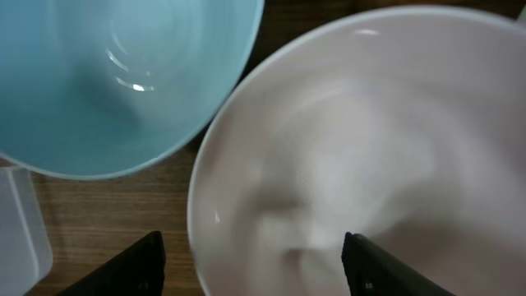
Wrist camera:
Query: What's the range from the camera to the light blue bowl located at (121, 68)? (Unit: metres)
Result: around 0.125 m
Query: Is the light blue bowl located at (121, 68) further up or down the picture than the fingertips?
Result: up
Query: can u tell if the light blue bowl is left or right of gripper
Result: left
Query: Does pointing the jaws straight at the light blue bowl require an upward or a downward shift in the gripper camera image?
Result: up
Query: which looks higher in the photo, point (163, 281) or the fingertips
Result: the fingertips
